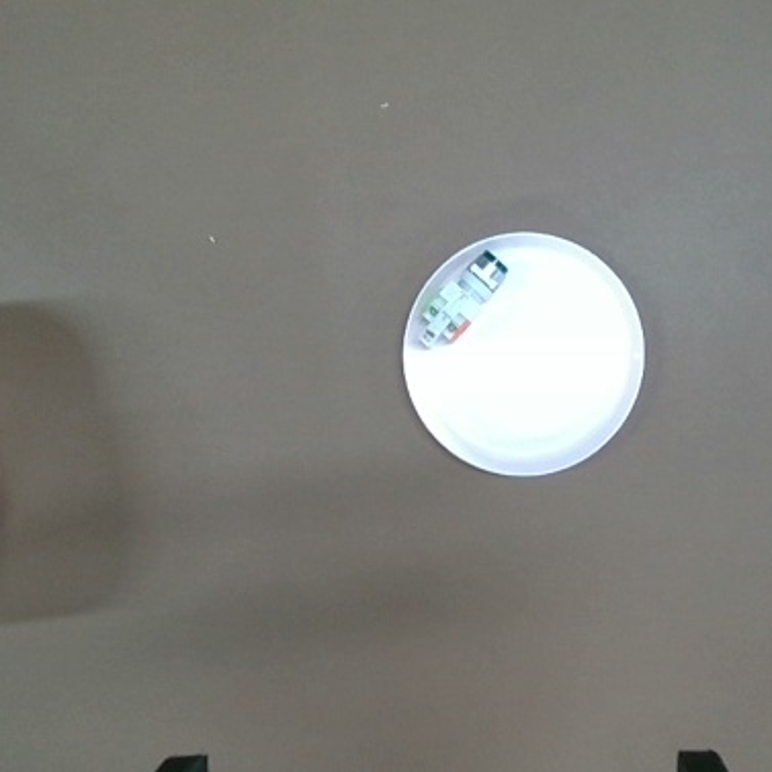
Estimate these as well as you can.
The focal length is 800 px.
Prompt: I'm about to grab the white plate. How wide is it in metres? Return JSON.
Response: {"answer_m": 0.186}

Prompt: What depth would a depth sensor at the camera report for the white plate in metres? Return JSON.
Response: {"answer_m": 0.625}

